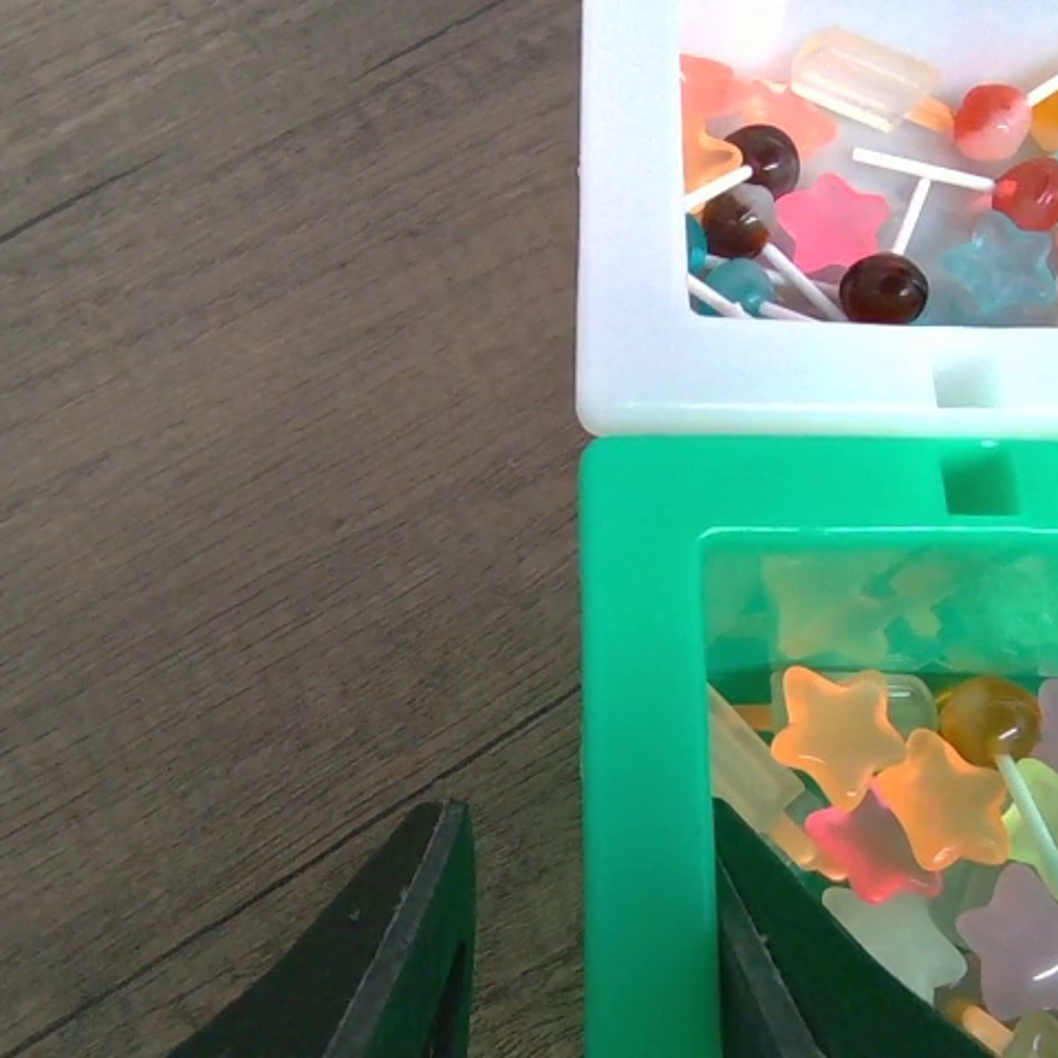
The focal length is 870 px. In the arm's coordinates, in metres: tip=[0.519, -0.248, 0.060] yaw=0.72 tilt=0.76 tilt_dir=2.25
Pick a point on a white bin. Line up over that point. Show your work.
White bin: at (662, 369)
Spot straight below the gripper: (572, 851)
Offset right in the image ≈ 0.008 m
Offset up in the image ≈ 0.042 m
Image right, in the arm's axes = (cos(yaw), sin(yaw)) = (cos(0.72), sin(0.72)) = (0.752, 0.659)
Image up, in the arm's axes = (-sin(yaw), cos(yaw)) = (-0.659, 0.752)
Move = offset right × image right + offset up × image up = 0.008 × (0.752, 0.659) + 0.042 × (-0.659, 0.752) = (-0.022, 0.037) m
Goal = tip + move = (0.519, -0.248) + (-0.022, 0.037) = (0.497, -0.211) m
Length of the move = √((-0.022)² + 0.037²) = 0.043 m
Lined up already (within 0.02 m)? 0.043 ≥ 0.02, so no
